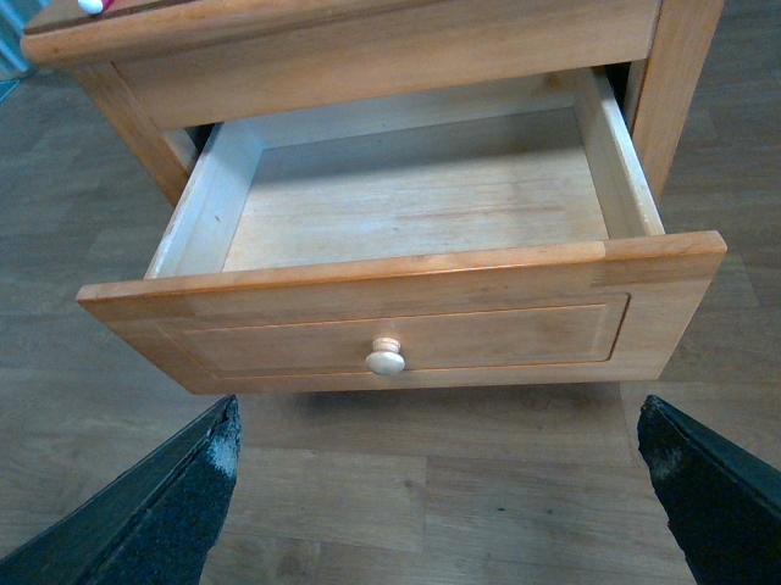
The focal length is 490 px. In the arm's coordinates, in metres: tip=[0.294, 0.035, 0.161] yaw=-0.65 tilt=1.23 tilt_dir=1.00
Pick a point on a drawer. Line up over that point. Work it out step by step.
Drawer: pixel (403, 317)
Going straight down, the gripper lands: below the picture
Offset right in the picture ≈ -0.030 m
Offset up in the picture ≈ 0.128 m
Picture right, in the arm's axes = (cos(yaw), sin(yaw)) = (cos(-0.65), sin(-0.65)) = (0.796, -0.605)
Picture up, in the arm's axes = (-sin(yaw), cos(yaw)) = (0.605, 0.796)
Move = offset right · picture right + offset up · picture up = -0.030 · (0.796, -0.605) + 0.128 · (0.605, 0.796) = (0.054, 0.120) m
Target = tip + move = (0.294, 0.035) + (0.054, 0.120) = (0.348, 0.155) m
Length of the move = √(0.054² + 0.120²) = 0.132 m
Already lined up (within 0.02 m)? 0.132 ≥ 0.02, so no
